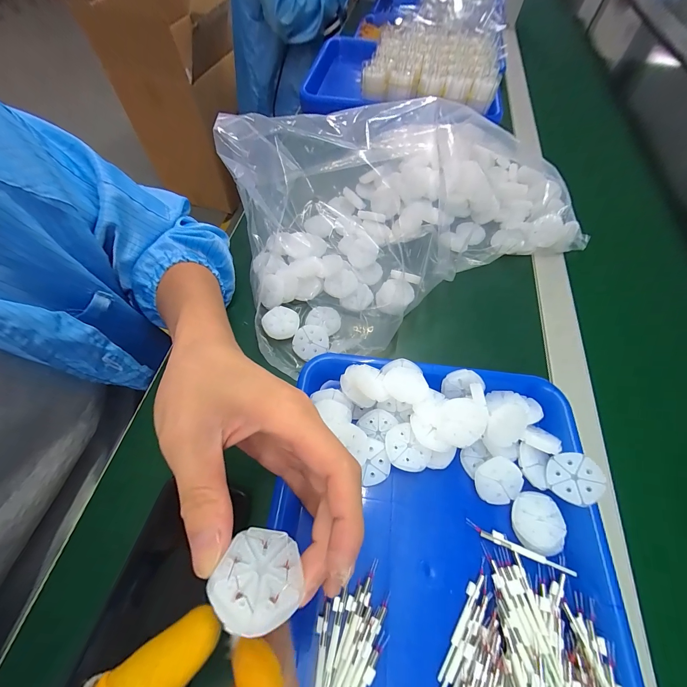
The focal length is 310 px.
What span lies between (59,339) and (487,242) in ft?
1.50

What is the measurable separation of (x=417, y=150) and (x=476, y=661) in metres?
0.52

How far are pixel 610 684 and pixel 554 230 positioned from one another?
1.379ft

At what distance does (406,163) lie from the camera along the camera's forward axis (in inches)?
17.16

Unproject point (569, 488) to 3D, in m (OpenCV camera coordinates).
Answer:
(0.179, 0.115, 0.246)

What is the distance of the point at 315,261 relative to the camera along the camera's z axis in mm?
371

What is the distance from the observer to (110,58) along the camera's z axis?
105.2cm

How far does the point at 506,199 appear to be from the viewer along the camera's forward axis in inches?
16.07

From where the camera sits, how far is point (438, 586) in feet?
0.76

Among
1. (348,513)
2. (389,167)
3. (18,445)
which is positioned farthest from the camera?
(389,167)

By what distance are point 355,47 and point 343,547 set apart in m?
0.79

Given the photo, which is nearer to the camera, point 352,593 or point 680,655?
point 352,593

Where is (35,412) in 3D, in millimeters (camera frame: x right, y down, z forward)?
(-243, 54, 244)

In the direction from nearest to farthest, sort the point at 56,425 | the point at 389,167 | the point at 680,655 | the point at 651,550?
the point at 56,425, the point at 389,167, the point at 680,655, the point at 651,550

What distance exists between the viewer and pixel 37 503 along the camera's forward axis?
10.22 inches

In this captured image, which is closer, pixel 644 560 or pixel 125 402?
pixel 125 402

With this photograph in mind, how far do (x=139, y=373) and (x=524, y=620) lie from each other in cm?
37.5

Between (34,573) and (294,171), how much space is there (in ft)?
1.49

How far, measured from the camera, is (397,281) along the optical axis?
0.36 m

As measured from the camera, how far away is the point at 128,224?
0.28 metres

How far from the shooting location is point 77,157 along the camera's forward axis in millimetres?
267

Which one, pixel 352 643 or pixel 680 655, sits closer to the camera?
pixel 352 643

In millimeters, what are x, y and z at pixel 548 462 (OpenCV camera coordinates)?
(172, 100, 260)
